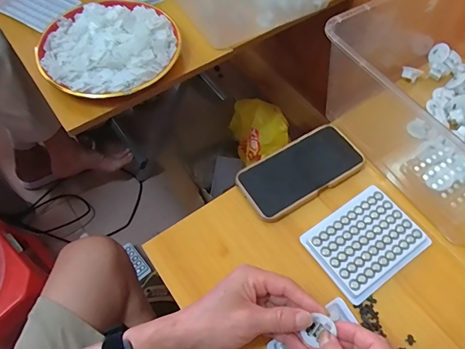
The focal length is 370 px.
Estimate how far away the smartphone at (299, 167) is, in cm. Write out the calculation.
Opposite edges: (249, 201), (348, 140)
Actual size parallel to the image plane ≈ 15.8 cm
Size in the image = √((348 - 249)² + (201 - 140)²) = 116 px
Depth = focal length × actual size / size in the image = 370 × 15.8 / 116 = 50.4 cm
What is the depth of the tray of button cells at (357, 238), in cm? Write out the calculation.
Opposite edges: (326, 273), (401, 210)
Actual size parallel to the image plane ≈ 12.0 cm
Size in the image = √((401 - 326)² + (273 - 210)²) = 98 px
Depth = focal length × actual size / size in the image = 370 × 12.0 / 98 = 45.3 cm
